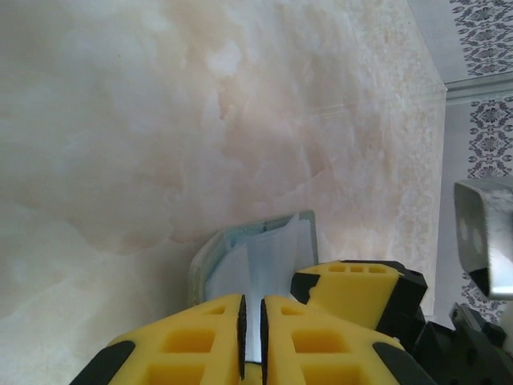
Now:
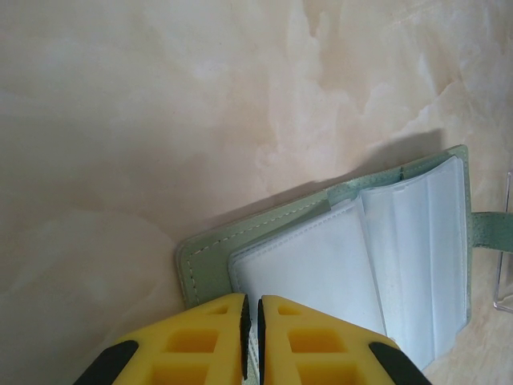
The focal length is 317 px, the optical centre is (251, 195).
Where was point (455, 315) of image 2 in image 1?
hidden
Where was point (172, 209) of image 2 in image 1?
[93, 220]
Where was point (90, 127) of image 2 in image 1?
[45, 148]
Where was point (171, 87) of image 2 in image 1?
[111, 132]
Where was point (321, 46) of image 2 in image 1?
[227, 127]
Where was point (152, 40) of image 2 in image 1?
[105, 100]
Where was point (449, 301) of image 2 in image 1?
hidden
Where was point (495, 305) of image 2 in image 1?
hidden
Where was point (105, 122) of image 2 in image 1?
[57, 147]
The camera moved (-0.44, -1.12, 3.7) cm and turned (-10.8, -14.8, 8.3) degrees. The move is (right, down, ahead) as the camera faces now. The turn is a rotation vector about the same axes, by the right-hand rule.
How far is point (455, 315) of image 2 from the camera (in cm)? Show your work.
Match in image 1: hidden, so can't triangulate
Depth ≈ 16.6 cm
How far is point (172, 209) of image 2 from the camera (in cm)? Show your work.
Match in image 1: (93, 220)
Lens distortion: small
Without the rotation = (93, 220) rotated by (10.8, 14.8, -8.3) degrees = (186, 175)
Shift in y = 175 - 209 = -34 px
Pixels from centre = 175 - 195 = -20 px
Depth = (focal length * move down - pixels from centre * move ahead) / shift = (317 * (-1.12) - (-20) * 3.7) / (-34) = (-355.04 - (-74)) / (-34) = -281.04 / (-34) = 8.3 cm
